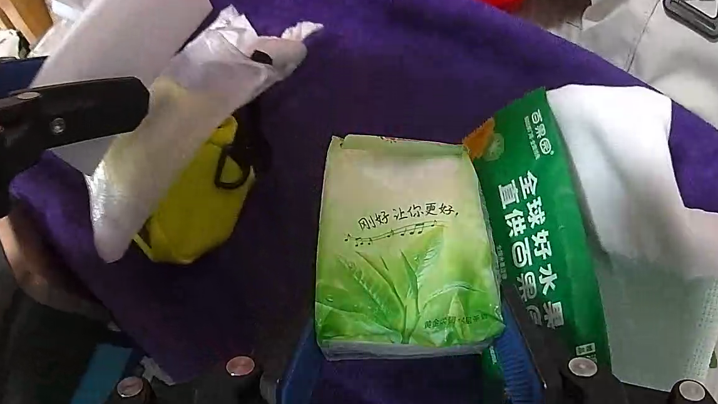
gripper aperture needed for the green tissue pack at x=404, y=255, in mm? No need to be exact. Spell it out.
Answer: Fifty-three millimetres.
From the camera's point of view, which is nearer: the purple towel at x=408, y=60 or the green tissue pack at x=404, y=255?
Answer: The green tissue pack.
